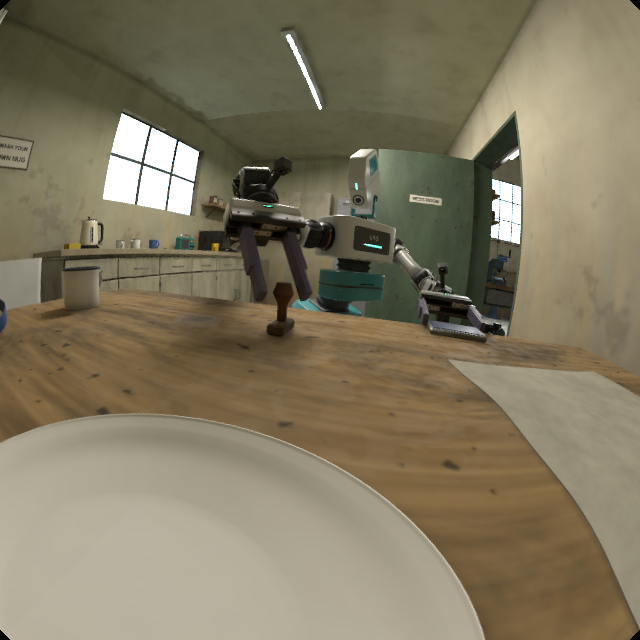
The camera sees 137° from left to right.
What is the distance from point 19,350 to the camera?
16.7 centimetres

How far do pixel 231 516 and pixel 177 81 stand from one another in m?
3.066

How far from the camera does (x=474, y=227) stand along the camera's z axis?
2.101m

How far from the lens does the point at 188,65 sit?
1.362 m

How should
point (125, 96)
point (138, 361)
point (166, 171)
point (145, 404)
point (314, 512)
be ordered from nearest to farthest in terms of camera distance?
point (314, 512) < point (145, 404) < point (138, 361) < point (125, 96) < point (166, 171)

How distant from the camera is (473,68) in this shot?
1161mm

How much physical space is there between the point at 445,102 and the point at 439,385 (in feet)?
9.285

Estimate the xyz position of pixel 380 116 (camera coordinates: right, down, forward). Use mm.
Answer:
(664, -2235, 2304)

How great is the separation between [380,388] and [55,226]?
93.09 inches

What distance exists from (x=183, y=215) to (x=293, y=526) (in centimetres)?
335.8

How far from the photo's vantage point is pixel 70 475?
0.068 m

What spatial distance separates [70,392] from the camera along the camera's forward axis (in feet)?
0.455

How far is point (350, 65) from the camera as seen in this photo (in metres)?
1.494

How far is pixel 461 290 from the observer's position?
220.4cm

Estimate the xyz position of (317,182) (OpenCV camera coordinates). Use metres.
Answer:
(-0.040, -2.191, 3.895)

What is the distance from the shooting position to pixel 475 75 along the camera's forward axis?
1.234m

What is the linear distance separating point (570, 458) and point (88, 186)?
2692 millimetres

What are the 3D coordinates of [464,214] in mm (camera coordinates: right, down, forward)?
(1314, -959, 2067)

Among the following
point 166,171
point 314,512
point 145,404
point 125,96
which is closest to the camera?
point 314,512

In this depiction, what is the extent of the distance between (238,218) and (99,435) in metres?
0.346

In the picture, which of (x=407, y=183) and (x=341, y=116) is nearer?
(x=407, y=183)

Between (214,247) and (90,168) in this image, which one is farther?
(214,247)

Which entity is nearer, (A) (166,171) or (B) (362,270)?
(B) (362,270)
